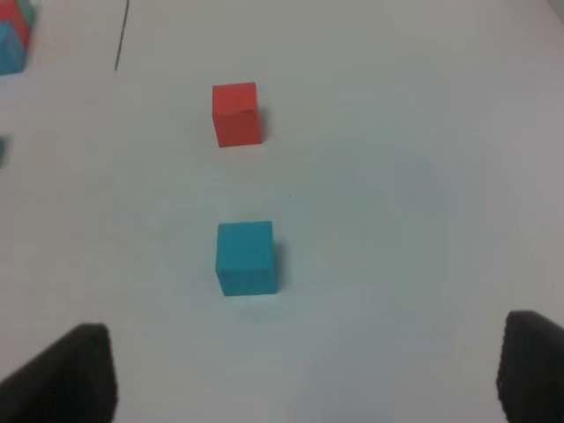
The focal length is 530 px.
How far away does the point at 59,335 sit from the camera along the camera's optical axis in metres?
0.382

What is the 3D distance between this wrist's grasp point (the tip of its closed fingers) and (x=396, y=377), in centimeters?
24.3

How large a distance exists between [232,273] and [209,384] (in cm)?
7.4

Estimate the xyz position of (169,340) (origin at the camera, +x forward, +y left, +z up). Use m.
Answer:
(0.372, 0.077, -0.088)

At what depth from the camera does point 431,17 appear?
580mm

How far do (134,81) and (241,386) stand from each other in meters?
0.351

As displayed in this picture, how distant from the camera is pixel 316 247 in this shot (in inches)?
16.09

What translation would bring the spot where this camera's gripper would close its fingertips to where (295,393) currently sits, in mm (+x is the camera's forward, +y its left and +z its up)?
(221, -5, -83)

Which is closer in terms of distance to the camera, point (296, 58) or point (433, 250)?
point (433, 250)

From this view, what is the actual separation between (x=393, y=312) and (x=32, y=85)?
44.5 cm

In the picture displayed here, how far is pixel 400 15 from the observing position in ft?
1.927

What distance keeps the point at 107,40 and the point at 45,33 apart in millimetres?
82

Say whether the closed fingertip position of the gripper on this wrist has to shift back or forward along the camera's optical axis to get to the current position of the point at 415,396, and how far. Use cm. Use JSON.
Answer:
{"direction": "forward", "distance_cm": 21.3}

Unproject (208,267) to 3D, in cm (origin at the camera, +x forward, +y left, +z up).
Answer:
(40.7, 5.5, -4.0)

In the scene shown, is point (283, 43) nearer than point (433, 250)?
No

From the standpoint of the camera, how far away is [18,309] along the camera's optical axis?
0.399 metres

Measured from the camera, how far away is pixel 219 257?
14.54 inches

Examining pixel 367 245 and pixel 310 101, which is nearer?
pixel 367 245

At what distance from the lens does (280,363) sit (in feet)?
1.161

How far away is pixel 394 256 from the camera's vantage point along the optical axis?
39.7 centimetres

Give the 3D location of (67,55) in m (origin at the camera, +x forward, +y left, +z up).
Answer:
(0.596, 0.236, 0.177)

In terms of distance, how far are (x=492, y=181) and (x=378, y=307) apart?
0.150 metres

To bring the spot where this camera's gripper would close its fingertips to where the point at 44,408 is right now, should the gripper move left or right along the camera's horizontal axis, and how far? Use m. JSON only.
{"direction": "left", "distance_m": 0.044}

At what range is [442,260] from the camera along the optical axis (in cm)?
39.1

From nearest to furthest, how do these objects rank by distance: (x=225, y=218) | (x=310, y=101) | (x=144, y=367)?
(x=144, y=367) < (x=225, y=218) < (x=310, y=101)

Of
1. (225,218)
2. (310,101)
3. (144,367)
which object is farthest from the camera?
(310,101)

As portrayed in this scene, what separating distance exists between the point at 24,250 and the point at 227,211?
0.547 ft
